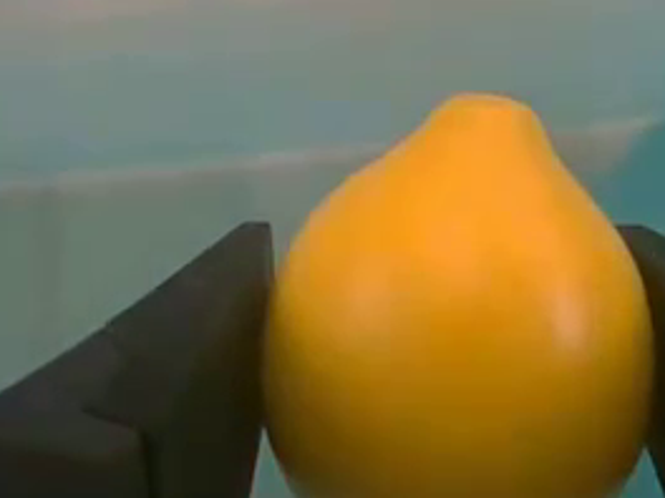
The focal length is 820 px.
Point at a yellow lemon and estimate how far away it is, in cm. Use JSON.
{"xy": [457, 348], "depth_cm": 7.8}
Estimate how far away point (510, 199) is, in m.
0.085
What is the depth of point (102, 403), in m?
0.060
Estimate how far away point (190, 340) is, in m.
0.072
